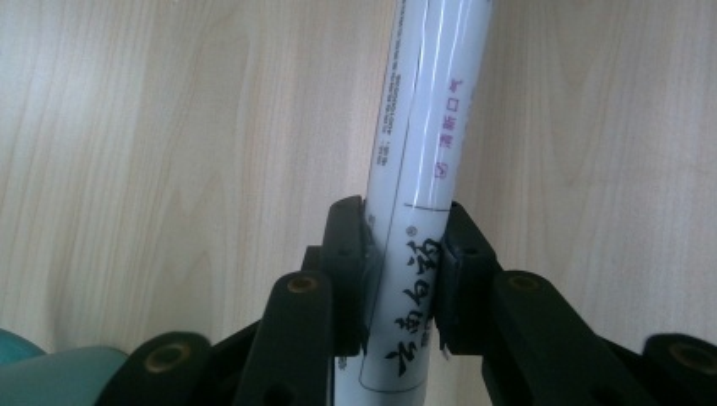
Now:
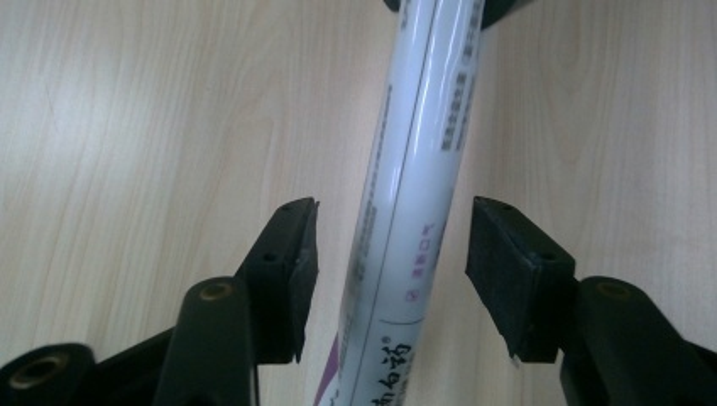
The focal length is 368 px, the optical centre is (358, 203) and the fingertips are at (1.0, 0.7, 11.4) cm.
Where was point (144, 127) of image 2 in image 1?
[101, 51]
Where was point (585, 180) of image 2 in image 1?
[592, 102]
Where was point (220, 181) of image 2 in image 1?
[191, 108]
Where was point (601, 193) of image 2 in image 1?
[607, 117]
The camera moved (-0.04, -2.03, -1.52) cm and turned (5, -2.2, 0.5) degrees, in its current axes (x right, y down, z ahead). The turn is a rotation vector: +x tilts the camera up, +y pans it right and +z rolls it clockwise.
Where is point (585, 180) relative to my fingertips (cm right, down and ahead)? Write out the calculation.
Match in image 1: (592, 102)
Lens distortion: small
Without the rotation = (592, 102) rotated by (-5, 2.2, -0.5) degrees = (607, 132)
Shift in y = 132 - 180 = -48 px
Pixels from centre = 132 - 203 = -71 px
Depth = (focal length × move down - pixels from centre × move ahead) / shift = (368 × (-2.03) - (-71) × (-1.52)) / (-48) = (-747.04 - 107.92) / (-48) = -854.96 / (-48) = 17.8 cm
Right of the camera = (x - centre x) × depth / focal length = (585 - 358) × 17.8 / 368 = 11.0 cm
Down from the camera = (y - centre y) × depth / focal length = (180 - 203) × 17.8 / 368 = -1.1 cm
Offset = (right, down, depth) - fingertips = (11.0, -1.1, 17.8) - (1.0, 0.7, 11.4) = (10.0, -1.8, 6.4) cm
Between the fingers? no
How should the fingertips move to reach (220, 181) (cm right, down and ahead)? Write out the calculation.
Match in image 1: (191, 108)
Lens distortion: small
Without the rotation = (191, 108) rotated by (-5, 2.2, -0.5) degrees = (210, 144)
Shift in y = 144 - 181 = -37 px
Pixels from centre = 144 - 203 = -59 px
Depth = (focal length × move down - pixels from centre × move ahead) / shift = (368 × (-2.03) - (-59) × (-1.52)) / (-37) = (-747.04 - 89.68) / (-37) = -836.72 / (-37) = 22.6 cm
Right of the camera = (x - centre x) × depth / focal length = (220 - 358) × 22.6 / 368 = -8.5 cm
Down from the camera = (y - centre y) × depth / focal length = (181 - 203) × 22.6 / 368 = -1.4 cm
Offset = (right, down, depth) - fingertips = (-8.5, -1.4, 22.6) - (1.0, 0.7, 11.4) = (-9.5, -2.1, 11.2) cm
Between the fingers? no
